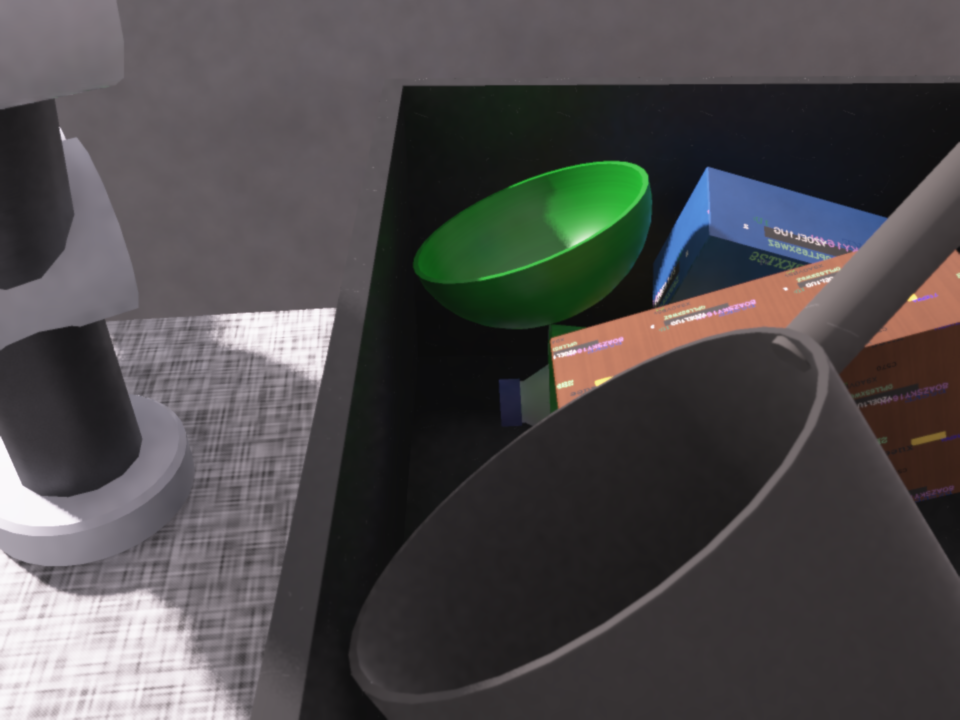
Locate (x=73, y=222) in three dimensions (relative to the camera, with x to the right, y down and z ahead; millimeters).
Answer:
(-205, -69, 456)

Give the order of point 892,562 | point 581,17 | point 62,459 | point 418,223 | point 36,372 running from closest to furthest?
point 892,562, point 36,372, point 62,459, point 418,223, point 581,17

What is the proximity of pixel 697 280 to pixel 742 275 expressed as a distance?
2.6cm

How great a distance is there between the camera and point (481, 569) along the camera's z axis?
351mm

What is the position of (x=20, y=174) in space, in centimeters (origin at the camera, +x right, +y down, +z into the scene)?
(-19.1, -7.7, 37.5)

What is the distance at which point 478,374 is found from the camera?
69.0 centimetres

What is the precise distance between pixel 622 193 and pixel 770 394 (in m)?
0.25

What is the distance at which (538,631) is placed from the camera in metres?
0.36

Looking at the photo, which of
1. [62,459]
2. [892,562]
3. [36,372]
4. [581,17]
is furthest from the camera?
[581,17]

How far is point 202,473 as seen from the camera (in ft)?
2.00

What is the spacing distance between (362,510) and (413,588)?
0.05 meters

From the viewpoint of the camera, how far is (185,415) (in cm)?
65.8

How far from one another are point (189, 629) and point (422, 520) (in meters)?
0.15

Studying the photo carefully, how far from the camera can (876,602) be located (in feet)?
0.71

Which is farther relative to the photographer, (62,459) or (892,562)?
(62,459)

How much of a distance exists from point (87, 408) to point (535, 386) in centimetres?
26.4

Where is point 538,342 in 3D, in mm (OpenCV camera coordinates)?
(45, -14, 700)

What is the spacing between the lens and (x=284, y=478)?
1.991 ft

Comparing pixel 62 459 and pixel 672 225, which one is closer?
pixel 62 459

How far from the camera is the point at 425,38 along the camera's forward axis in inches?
37.35

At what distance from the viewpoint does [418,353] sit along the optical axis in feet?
2.32

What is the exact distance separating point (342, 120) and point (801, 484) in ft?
2.84
